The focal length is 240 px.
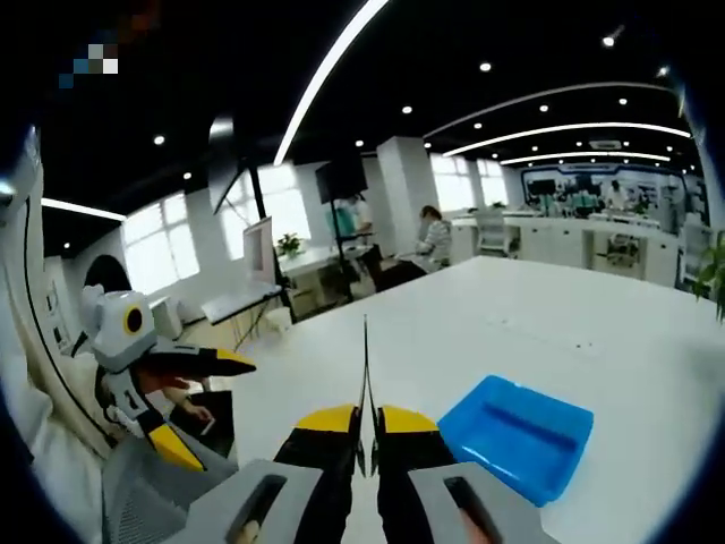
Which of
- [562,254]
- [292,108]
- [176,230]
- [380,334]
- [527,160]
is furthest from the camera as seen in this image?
[527,160]

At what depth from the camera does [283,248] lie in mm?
3027

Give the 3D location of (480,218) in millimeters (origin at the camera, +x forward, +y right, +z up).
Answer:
(2681, 1465, 924)

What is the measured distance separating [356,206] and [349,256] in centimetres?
66.4

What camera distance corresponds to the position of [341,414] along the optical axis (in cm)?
9.0

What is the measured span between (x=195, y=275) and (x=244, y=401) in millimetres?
4300

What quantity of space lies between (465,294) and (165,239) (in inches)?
186.50

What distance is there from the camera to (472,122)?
10.819 feet

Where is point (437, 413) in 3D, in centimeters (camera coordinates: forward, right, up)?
(30.3, 10.5, -17.6)

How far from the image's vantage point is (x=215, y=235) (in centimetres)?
364.5

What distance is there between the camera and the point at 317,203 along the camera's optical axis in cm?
444.1

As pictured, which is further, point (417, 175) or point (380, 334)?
point (417, 175)

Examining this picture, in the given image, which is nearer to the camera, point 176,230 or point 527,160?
point 176,230

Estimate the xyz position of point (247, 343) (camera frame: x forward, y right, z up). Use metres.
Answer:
(0.660, -0.359, -0.161)

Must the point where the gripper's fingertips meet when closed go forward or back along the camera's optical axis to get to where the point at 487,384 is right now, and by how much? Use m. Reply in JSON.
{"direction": "forward", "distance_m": 0.148}

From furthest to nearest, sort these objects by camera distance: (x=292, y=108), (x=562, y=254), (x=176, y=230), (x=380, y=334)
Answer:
(x=176, y=230), (x=292, y=108), (x=562, y=254), (x=380, y=334)

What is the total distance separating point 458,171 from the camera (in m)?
5.111

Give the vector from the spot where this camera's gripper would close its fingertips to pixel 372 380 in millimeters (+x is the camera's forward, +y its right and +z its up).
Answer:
(288, 9, -99)

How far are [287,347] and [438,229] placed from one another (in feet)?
5.976

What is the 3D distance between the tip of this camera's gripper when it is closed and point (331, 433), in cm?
5.6

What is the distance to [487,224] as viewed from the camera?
8.609 ft

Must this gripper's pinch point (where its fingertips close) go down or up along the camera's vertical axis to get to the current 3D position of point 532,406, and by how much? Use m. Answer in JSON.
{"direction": "down", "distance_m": 0.083}

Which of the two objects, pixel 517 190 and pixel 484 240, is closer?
pixel 484 240

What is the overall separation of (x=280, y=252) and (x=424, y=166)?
3005 mm

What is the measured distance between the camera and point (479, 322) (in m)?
0.519

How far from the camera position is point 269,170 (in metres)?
3.853

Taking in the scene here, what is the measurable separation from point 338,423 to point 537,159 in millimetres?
7006
